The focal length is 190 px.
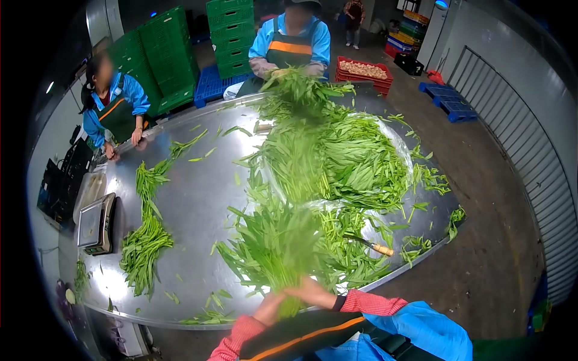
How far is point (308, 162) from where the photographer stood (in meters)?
0.656

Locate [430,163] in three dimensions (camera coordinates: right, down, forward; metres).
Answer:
(0.650, -0.085, 0.836)

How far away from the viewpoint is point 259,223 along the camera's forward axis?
2.010ft

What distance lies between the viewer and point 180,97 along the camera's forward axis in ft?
6.167

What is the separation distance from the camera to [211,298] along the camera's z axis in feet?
1.581

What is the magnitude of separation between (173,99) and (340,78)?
2227 millimetres

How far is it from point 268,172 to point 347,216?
0.346 metres

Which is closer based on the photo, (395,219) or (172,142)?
(395,219)

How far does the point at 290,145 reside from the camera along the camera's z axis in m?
0.696

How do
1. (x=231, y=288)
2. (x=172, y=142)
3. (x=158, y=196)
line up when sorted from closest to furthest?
(x=231, y=288), (x=158, y=196), (x=172, y=142)

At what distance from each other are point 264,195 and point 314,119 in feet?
1.255

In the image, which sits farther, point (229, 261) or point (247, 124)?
point (247, 124)

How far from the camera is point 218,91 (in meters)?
2.060

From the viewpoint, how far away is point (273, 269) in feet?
1.527

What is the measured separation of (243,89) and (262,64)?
0.654 feet

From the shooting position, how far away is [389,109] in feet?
3.315

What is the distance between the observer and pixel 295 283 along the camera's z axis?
426mm

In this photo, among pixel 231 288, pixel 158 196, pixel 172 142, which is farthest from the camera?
pixel 172 142

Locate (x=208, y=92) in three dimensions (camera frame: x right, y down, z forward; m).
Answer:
(-1.364, -1.175, 2.024)

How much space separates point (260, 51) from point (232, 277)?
3.588ft

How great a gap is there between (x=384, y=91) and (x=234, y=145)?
1.621m

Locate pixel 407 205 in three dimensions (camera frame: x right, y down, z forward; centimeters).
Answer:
(40.9, 10.8, 69.5)

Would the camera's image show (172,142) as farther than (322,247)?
Yes
